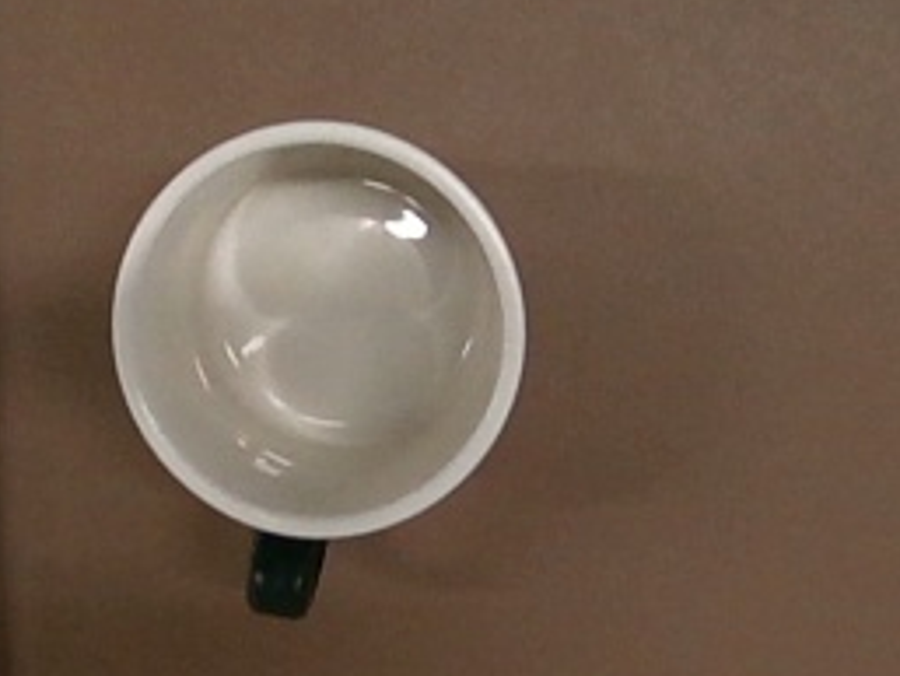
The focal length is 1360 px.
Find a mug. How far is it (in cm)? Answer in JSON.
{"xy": [320, 309], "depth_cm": 39.4}
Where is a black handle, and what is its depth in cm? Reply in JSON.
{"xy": [288, 562], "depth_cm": 35.4}
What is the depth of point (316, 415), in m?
0.401
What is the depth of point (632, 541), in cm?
40.9
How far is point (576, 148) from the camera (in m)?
0.381
